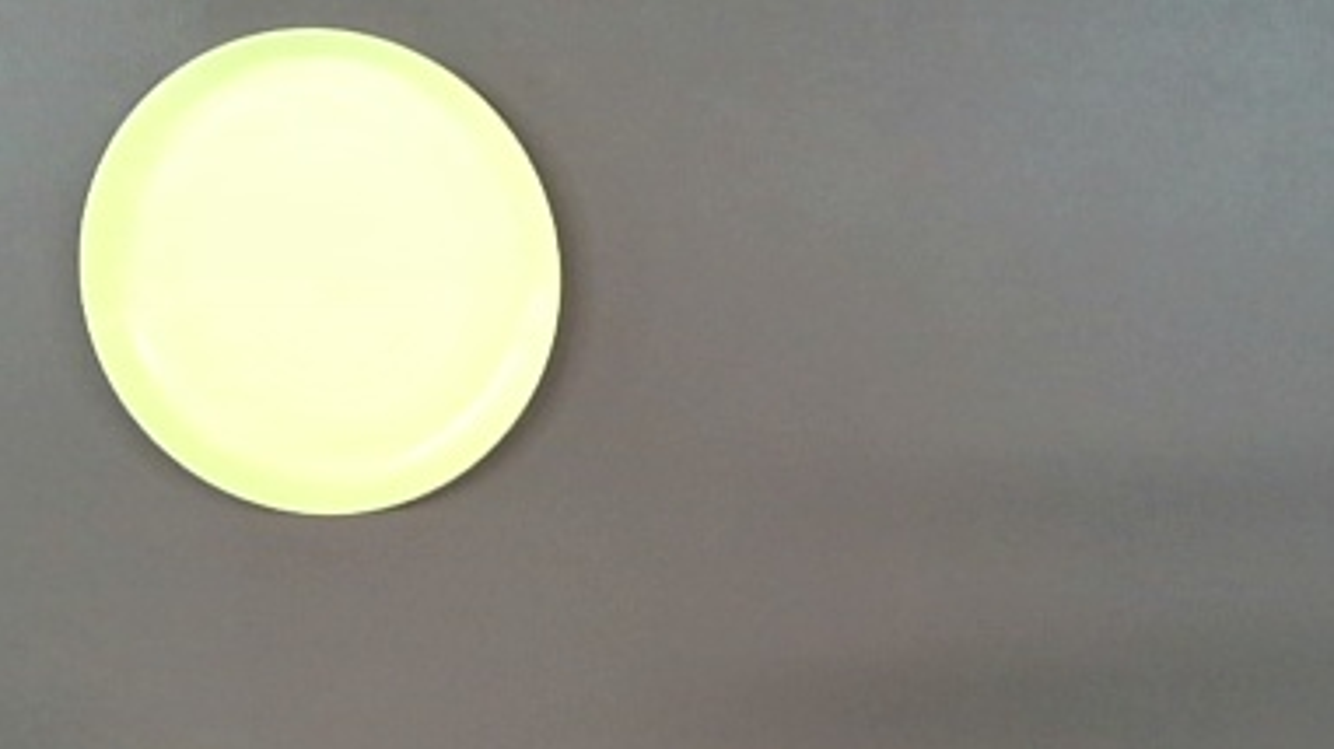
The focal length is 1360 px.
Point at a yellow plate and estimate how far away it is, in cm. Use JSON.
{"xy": [320, 232], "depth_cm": 53.2}
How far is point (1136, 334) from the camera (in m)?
0.557
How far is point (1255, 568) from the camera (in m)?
0.586
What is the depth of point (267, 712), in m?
0.587
